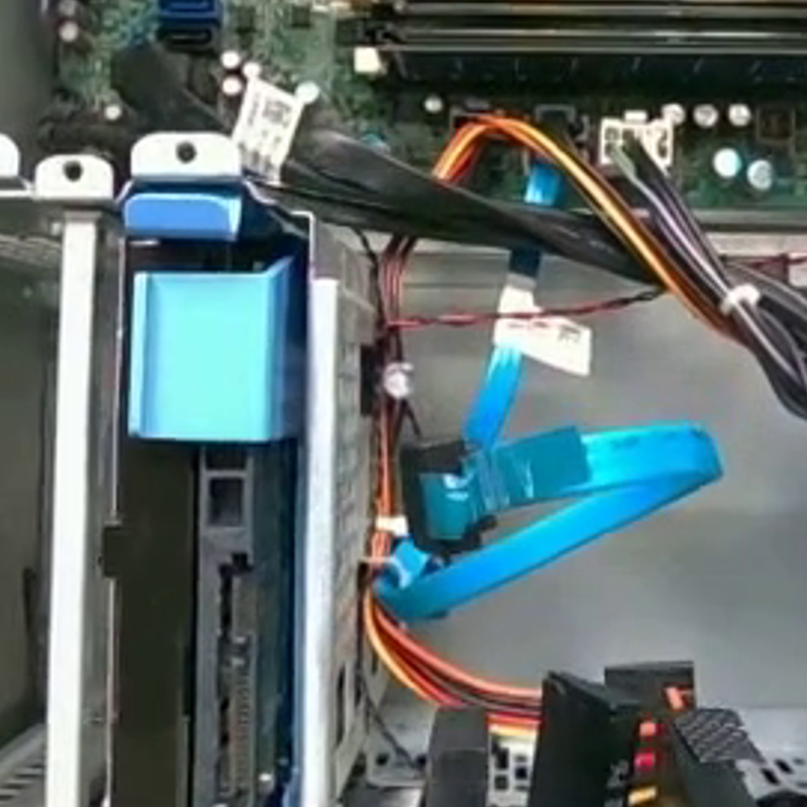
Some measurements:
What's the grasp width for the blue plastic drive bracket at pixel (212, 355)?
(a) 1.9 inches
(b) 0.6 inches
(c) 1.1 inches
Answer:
c
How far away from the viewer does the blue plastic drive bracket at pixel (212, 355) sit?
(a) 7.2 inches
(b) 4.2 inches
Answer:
a
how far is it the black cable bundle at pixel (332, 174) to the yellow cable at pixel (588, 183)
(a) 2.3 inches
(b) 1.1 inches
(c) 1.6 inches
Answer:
a
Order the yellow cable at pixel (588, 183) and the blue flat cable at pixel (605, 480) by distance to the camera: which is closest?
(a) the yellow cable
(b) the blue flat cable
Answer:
b
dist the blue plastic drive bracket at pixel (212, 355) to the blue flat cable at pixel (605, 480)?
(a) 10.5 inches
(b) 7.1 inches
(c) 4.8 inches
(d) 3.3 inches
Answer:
d
